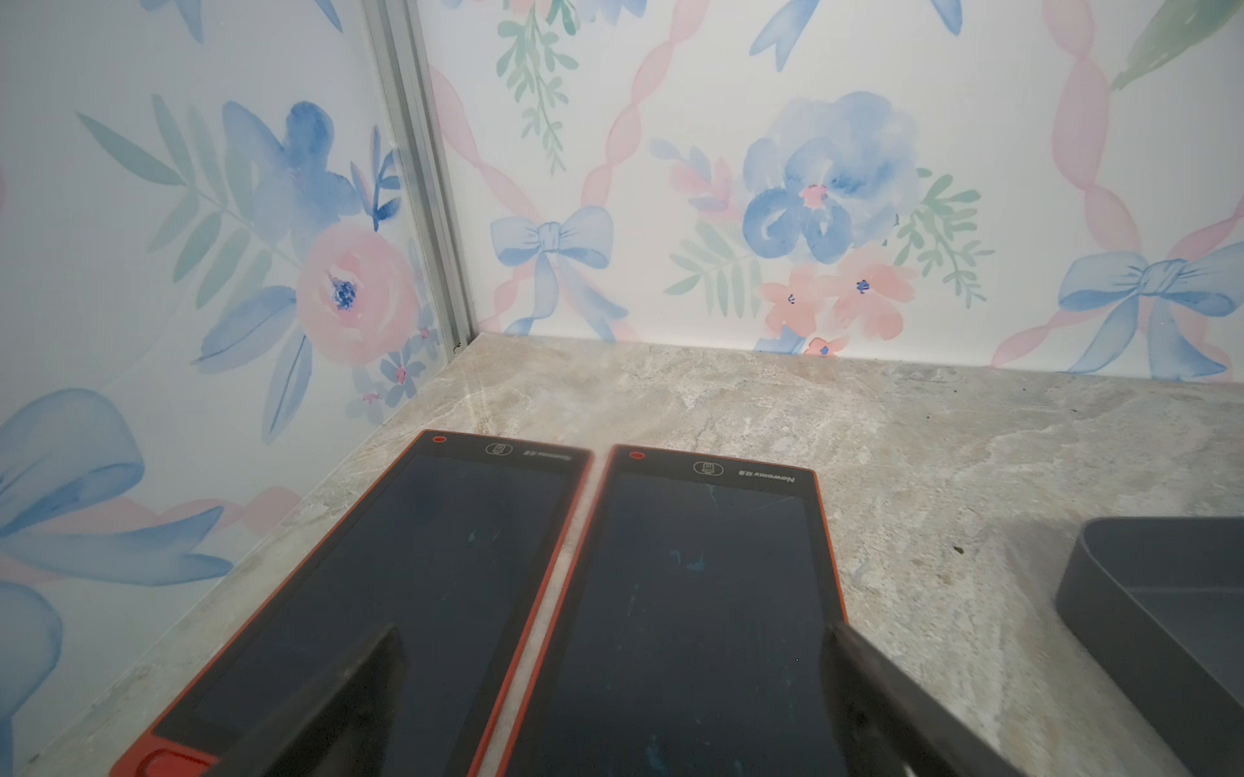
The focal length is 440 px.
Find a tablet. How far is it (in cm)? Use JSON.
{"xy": [676, 684], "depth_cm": 19.3}
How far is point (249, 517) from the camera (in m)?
0.321
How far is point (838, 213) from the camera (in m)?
0.417
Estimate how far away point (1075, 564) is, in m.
0.204
